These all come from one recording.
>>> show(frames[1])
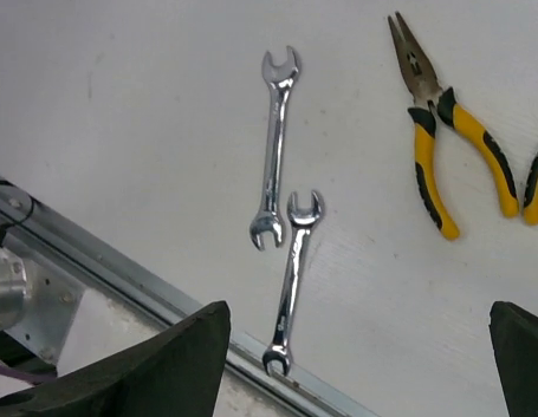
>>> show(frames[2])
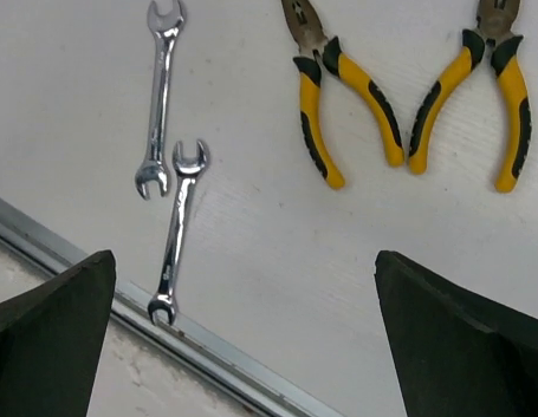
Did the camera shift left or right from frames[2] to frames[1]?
left

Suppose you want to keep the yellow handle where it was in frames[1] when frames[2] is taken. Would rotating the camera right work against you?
yes

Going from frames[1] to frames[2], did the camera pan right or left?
right

